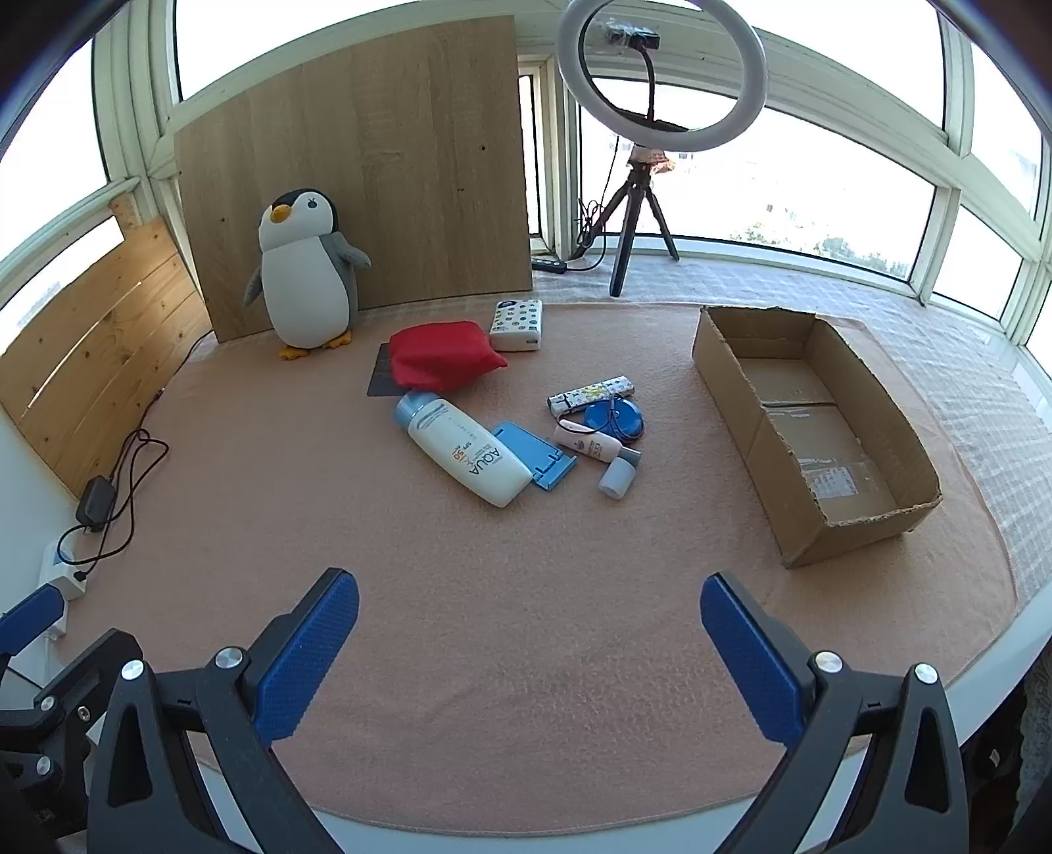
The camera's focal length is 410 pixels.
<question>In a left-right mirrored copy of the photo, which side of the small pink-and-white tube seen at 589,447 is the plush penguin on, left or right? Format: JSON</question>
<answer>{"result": "right"}</answer>
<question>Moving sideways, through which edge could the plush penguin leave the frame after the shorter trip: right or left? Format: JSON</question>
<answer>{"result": "left"}</answer>
